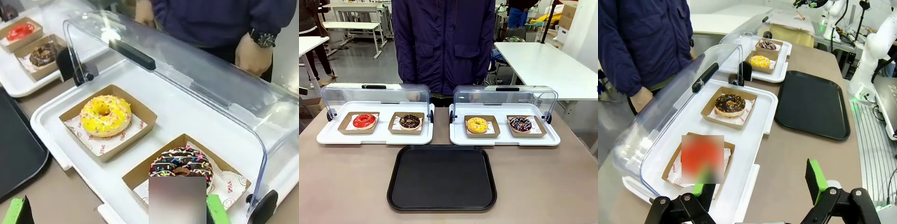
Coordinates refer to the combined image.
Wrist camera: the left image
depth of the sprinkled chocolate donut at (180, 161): 17.9 in
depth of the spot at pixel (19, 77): 29.1 in
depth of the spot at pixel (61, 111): 24.5 in
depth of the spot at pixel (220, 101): 12.8 in
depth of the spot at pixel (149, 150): 20.9 in
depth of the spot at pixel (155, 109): 23.6 in
